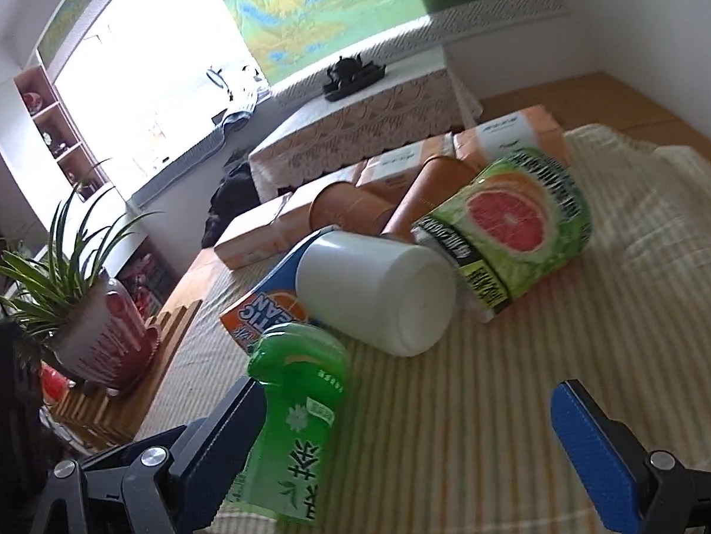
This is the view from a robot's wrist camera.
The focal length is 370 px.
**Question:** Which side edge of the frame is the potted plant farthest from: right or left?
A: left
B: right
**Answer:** B

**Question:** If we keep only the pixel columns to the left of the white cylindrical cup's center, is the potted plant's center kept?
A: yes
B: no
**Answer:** A

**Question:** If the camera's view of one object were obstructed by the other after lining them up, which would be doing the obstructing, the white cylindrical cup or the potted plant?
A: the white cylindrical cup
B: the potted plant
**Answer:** A

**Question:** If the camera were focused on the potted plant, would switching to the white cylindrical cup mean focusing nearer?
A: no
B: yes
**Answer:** B

